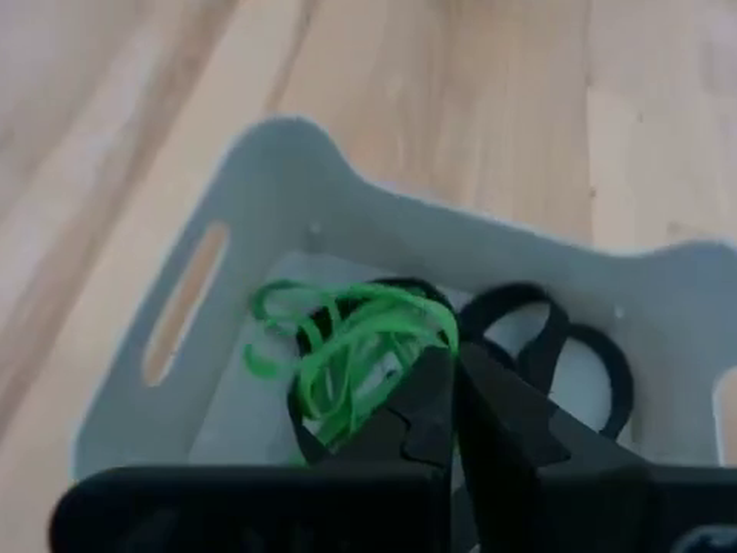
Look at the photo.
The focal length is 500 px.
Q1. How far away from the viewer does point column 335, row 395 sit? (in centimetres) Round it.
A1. 18 centimetres

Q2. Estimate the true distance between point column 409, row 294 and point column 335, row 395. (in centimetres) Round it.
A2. 5 centimetres

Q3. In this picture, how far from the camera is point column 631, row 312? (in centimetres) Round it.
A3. 21 centimetres

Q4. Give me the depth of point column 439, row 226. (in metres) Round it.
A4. 0.20 metres

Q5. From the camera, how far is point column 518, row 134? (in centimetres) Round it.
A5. 30 centimetres

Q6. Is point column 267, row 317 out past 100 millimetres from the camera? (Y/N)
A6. Y

